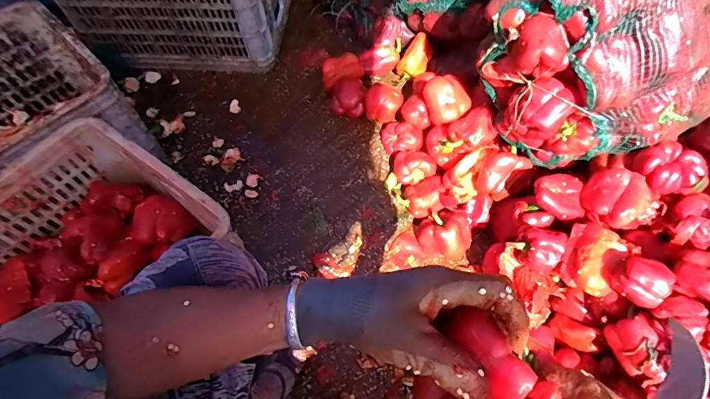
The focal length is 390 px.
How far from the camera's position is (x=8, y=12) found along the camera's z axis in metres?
0.774

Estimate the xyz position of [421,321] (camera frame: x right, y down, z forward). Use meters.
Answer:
(0.045, 0.082, 0.263)

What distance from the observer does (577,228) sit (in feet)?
2.109

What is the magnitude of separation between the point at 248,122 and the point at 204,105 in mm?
130

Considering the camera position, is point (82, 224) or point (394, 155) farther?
point (394, 155)

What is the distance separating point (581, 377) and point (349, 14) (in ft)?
3.617

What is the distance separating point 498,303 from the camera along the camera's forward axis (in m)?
0.255

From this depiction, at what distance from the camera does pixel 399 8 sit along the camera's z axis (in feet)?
3.428

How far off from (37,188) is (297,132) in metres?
0.539

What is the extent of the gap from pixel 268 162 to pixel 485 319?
29.94 inches

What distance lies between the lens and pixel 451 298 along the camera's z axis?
26.8cm

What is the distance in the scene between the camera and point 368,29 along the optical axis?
109.9 centimetres

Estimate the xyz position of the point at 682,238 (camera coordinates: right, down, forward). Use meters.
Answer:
(0.496, 0.059, 0.592)

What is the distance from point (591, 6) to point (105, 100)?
2.566ft

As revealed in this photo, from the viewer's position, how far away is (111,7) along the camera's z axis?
0.967 metres

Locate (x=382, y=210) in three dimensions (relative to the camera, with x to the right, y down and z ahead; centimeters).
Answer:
(6.1, 2.4, 87.3)

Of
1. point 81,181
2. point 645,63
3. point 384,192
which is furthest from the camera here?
point 384,192

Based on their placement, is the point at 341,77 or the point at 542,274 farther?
the point at 341,77

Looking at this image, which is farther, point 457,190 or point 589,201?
point 457,190

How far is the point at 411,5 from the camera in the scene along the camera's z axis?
38.62 inches

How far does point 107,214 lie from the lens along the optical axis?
665 millimetres

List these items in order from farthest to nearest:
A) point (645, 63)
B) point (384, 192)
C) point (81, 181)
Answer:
point (384, 192) → point (81, 181) → point (645, 63)

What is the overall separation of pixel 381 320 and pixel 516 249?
51.4cm
